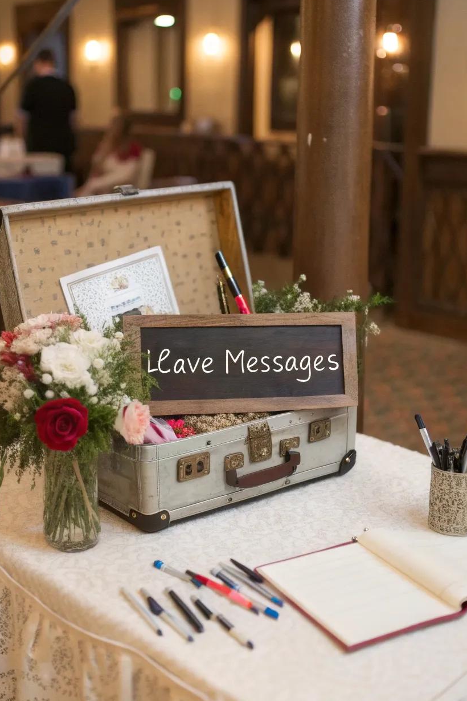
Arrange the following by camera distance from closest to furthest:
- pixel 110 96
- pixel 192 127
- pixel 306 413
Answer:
pixel 306 413 → pixel 192 127 → pixel 110 96

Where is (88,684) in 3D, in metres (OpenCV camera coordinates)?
(-0.18, 0.42, 1.08)

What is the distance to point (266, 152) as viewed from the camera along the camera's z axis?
7343 mm

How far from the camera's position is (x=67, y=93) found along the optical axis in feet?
25.7

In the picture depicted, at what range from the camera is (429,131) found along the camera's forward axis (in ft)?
18.3

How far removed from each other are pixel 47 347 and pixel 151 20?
8667 mm

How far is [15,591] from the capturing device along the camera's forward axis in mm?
1209

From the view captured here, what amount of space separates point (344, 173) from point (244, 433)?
0.84m

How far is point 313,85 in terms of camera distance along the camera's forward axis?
77.1 inches

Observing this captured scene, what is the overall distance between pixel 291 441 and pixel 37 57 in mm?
7168

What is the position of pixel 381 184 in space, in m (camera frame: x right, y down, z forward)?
(1.05, -1.18, 6.17)

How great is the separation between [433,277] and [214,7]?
157 inches

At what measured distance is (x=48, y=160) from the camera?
7.48 metres

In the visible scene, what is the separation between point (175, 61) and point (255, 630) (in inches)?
340

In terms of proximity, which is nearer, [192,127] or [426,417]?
[426,417]

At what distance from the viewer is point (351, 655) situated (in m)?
1.01

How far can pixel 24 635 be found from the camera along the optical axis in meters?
1.17

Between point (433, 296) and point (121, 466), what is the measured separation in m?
4.66

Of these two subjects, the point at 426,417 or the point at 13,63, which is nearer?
the point at 426,417

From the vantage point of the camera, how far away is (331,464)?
5.07 ft

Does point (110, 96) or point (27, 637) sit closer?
point (27, 637)

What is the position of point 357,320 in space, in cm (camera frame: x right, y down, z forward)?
(26, -6, 178)

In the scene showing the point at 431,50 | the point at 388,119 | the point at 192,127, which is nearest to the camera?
the point at 431,50
